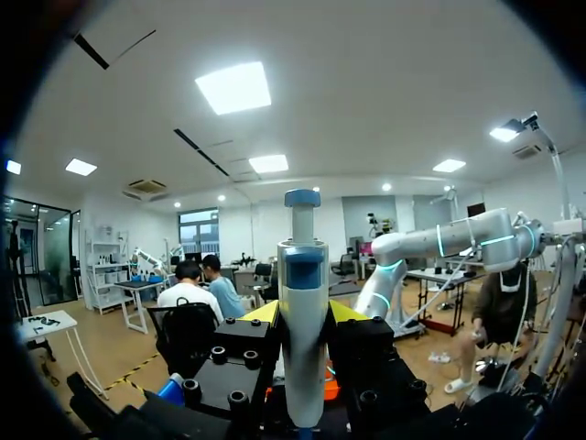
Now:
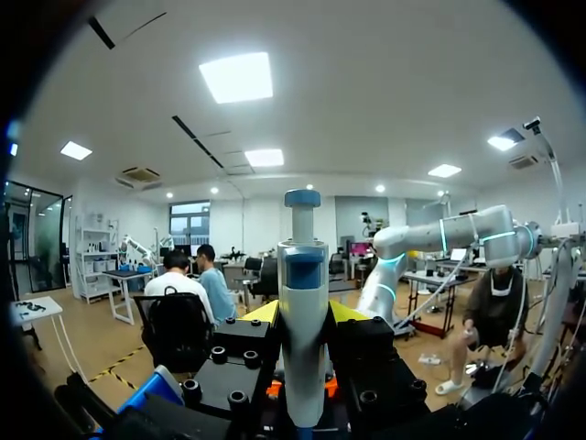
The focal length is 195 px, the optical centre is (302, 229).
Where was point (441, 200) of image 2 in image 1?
[448, 195]
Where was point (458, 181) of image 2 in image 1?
[463, 175]
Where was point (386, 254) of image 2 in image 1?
[383, 261]
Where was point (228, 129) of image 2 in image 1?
[230, 138]
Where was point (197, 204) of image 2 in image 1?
[205, 212]
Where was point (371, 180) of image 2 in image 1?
[377, 179]
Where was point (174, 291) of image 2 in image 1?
[186, 301]
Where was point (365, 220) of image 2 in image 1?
[372, 221]
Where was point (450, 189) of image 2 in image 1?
[456, 183]
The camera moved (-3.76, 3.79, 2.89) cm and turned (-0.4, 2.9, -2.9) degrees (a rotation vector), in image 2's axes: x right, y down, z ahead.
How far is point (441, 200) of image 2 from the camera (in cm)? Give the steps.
Same point in image 1: (448, 195)
Lens distortion: too large to triangulate
Estimated depth ≈ 385.7 cm
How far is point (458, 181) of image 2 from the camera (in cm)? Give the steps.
Same point in image 1: (463, 175)
Lens distortion: too large to triangulate
Estimated depth ≈ 381.6 cm
